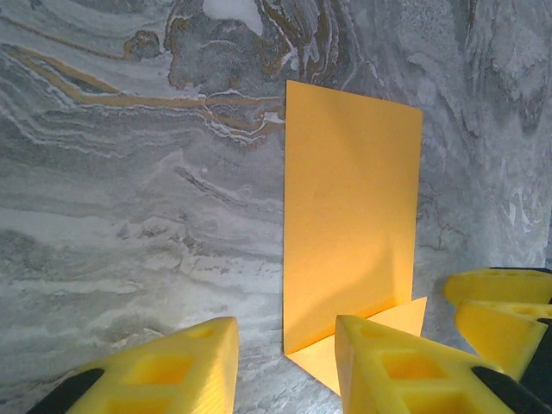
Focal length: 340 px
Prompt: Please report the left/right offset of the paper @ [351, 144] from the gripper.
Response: Right by 29 mm

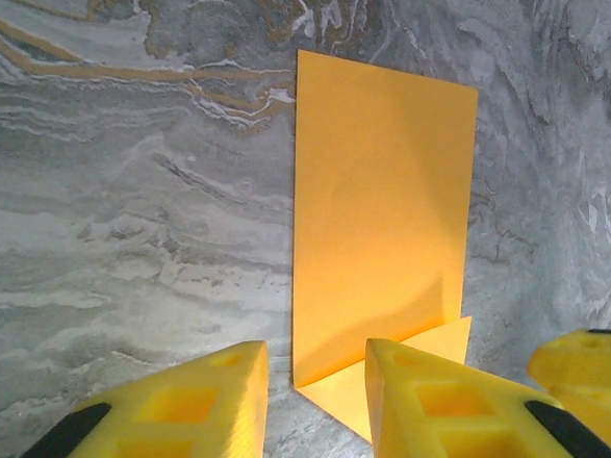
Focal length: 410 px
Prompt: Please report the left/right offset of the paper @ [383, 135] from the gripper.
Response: Right by 24 mm

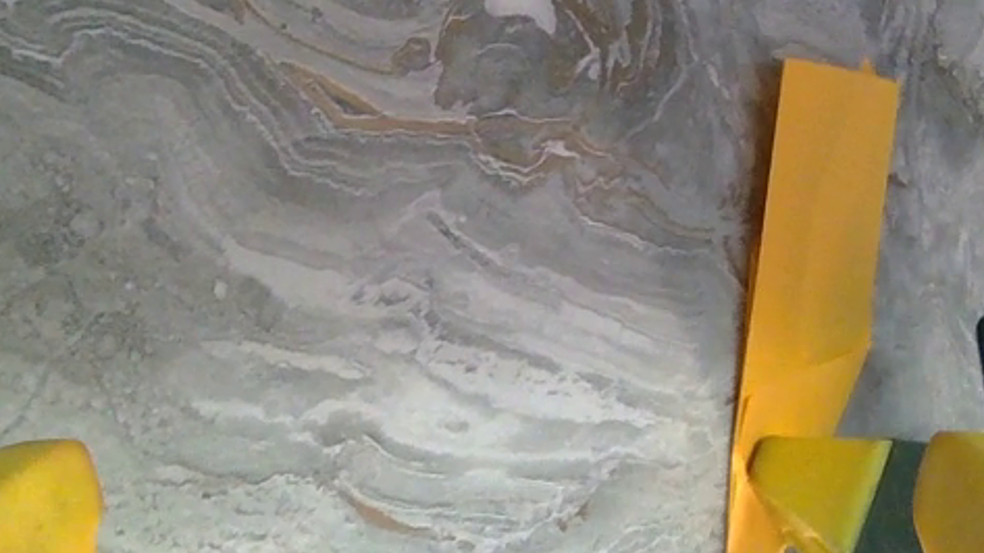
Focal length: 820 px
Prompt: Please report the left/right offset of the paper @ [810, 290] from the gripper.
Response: Right by 103 mm

